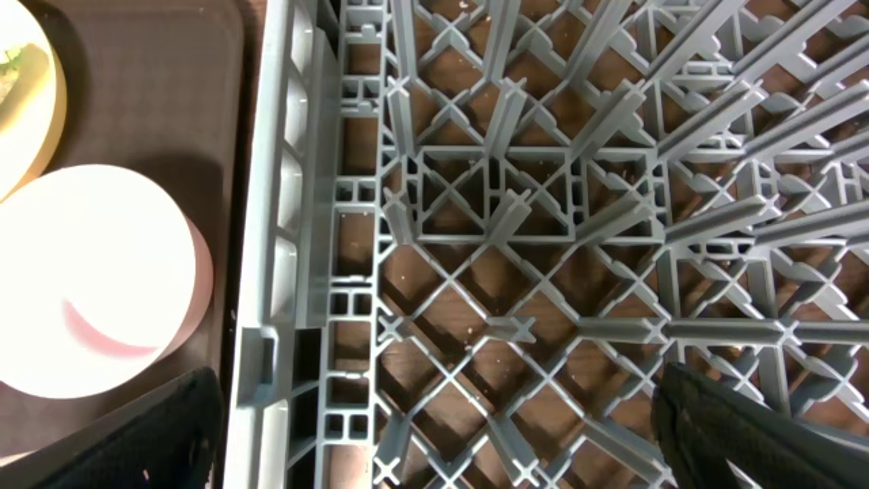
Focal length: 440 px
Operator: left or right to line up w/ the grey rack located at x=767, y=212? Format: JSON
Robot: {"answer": "right"}
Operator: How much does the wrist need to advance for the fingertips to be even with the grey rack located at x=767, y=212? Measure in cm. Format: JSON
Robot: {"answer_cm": 10.4}
